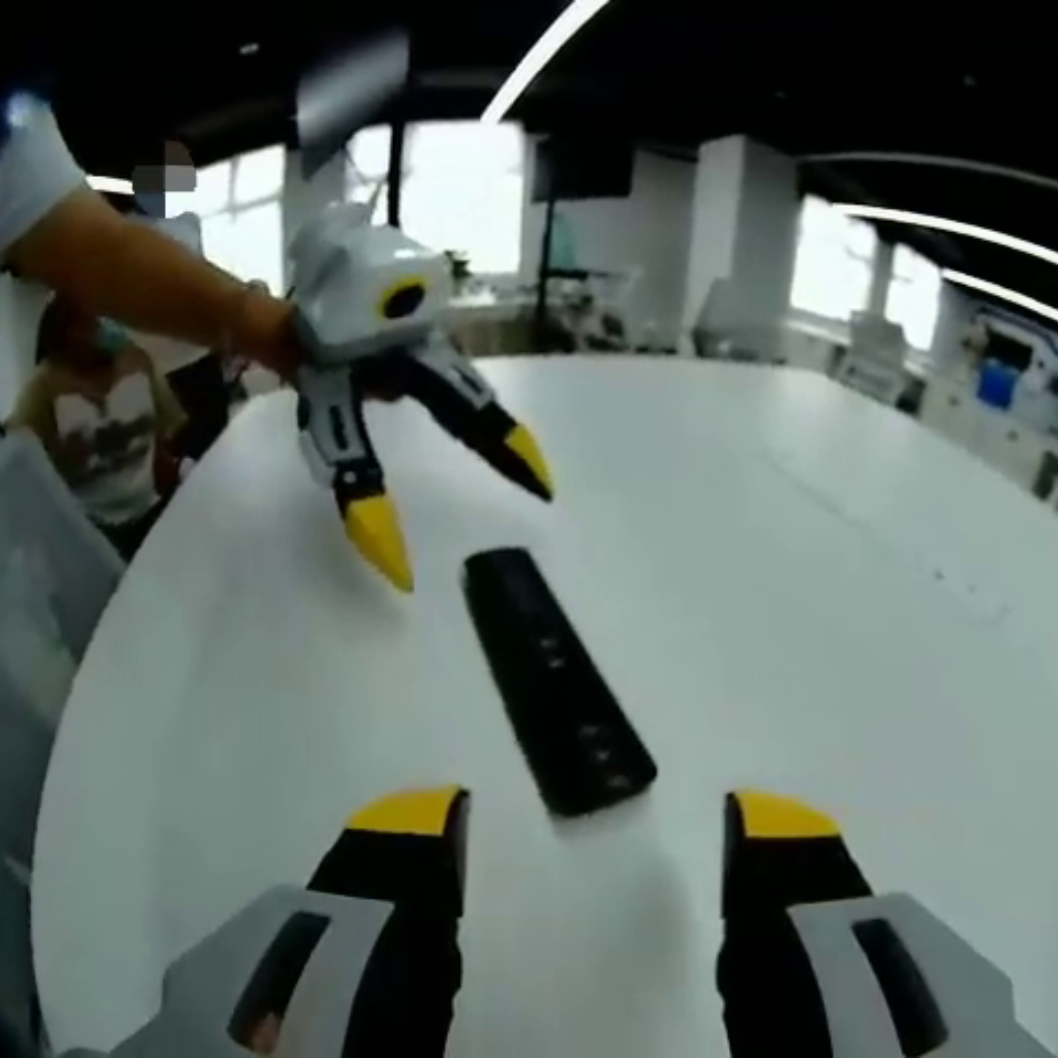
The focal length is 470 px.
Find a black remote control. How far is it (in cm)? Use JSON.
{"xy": [589, 759], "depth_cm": 15.7}
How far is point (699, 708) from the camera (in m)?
0.195
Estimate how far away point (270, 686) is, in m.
0.177
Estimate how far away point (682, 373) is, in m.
0.722
